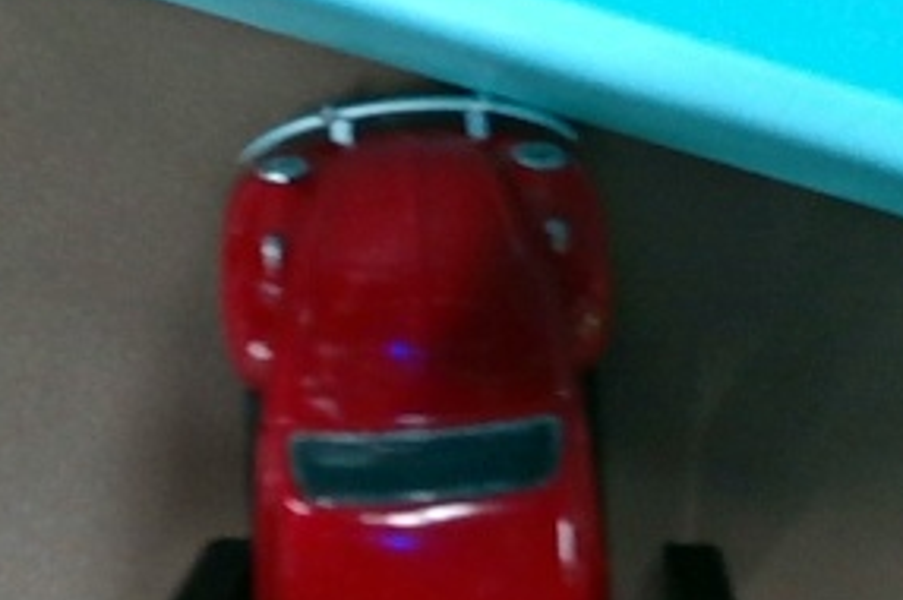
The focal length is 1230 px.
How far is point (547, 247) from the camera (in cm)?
15.4
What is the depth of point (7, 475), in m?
0.160
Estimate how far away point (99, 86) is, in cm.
16.3
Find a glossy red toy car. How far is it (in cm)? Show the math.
Pixel: (415, 270)
Edges: (257, 514), (598, 502)
Apparent span = sqrt((598 - 257)^2 + (514 - 502)^2) = 341 px
Physical span ≈ 3.8 cm
Depth = focal length * physical span / apparent span = 1230 * 3.8 / 341 = 13.7 cm
